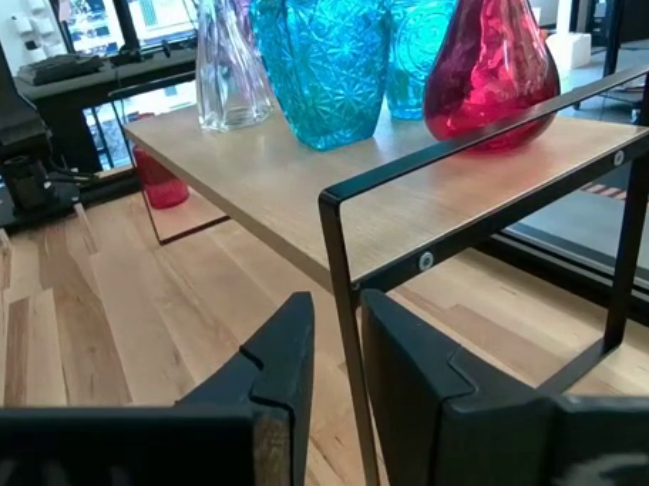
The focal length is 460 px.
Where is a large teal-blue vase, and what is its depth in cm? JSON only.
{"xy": [320, 16], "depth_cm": 25.6}
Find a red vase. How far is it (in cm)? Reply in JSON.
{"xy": [494, 76], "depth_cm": 22.7}
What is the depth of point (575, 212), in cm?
117.8
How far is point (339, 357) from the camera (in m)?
0.337
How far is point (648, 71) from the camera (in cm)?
22.3
